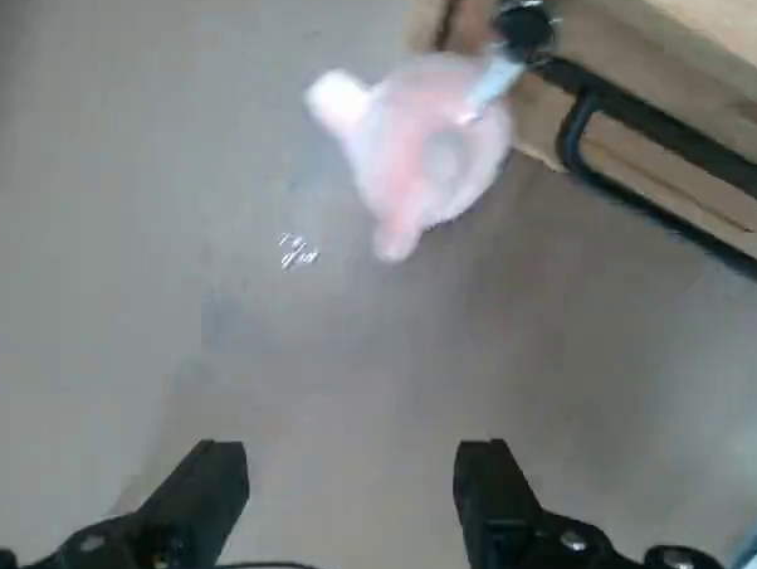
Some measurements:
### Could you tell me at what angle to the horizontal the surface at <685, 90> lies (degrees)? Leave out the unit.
90

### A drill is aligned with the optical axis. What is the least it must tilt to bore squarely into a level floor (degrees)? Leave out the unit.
14

